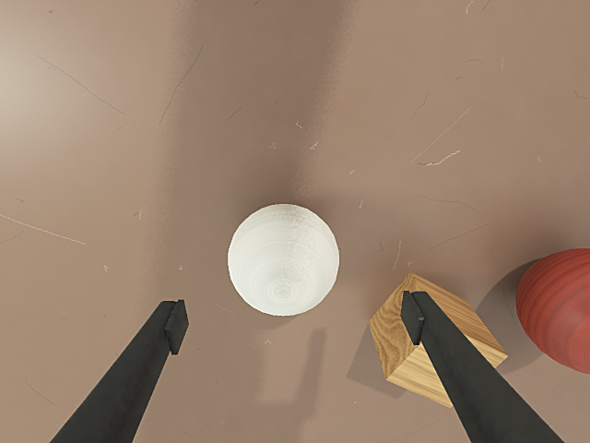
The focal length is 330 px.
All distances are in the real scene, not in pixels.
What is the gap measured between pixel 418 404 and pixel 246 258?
0.21 m

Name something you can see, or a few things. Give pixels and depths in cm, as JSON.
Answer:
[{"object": "block", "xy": [414, 359], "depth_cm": 17.8}, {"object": "ball", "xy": [283, 259], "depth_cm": 14.4}]

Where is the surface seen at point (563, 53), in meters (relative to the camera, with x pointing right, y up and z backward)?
(0.129, 0.081, -0.160)

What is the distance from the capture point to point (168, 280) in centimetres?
21.1

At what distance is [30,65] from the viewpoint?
0.525 ft

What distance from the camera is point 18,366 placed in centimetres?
24.0

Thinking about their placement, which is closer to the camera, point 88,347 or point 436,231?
point 436,231

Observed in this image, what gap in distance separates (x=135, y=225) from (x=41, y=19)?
106 millimetres

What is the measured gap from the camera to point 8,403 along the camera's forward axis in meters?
0.26

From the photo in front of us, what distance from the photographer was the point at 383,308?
21.8 centimetres

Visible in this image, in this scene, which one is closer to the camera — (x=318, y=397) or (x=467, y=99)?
(x=467, y=99)

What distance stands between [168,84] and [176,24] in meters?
0.03

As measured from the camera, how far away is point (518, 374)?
0.25 metres

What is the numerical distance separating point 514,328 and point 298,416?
0.17 meters

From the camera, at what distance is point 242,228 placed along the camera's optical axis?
16.0 centimetres

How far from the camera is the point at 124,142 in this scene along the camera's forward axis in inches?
6.91

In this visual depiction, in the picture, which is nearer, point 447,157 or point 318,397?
point 447,157

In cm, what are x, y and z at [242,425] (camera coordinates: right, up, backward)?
(-4.2, -16.4, -26.9)
